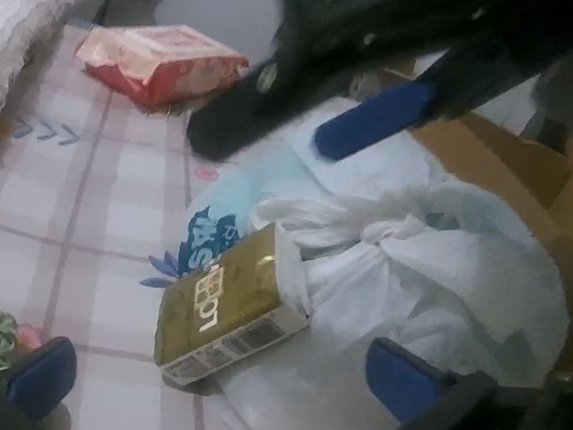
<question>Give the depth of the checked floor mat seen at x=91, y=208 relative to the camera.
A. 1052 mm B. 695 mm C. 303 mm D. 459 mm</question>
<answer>C.</answer>
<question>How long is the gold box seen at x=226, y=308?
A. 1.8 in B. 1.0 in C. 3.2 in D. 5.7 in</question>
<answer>C.</answer>
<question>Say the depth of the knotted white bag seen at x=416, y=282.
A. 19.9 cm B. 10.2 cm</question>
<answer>A.</answer>
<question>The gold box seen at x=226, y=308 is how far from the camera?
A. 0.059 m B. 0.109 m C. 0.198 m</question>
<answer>C.</answer>
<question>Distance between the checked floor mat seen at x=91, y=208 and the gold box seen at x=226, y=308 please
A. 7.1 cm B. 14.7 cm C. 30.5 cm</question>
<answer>B.</answer>
